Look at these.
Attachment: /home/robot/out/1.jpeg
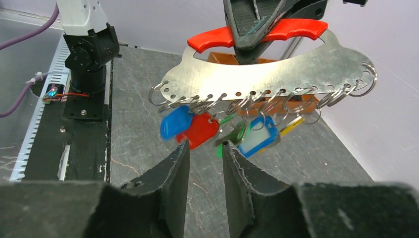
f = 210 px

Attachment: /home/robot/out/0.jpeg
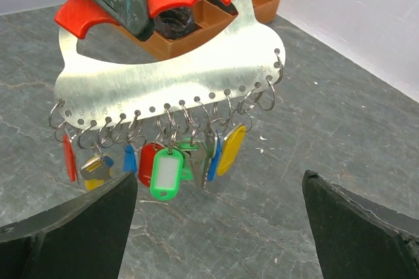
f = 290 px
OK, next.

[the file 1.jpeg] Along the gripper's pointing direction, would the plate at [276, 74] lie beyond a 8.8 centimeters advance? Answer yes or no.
No
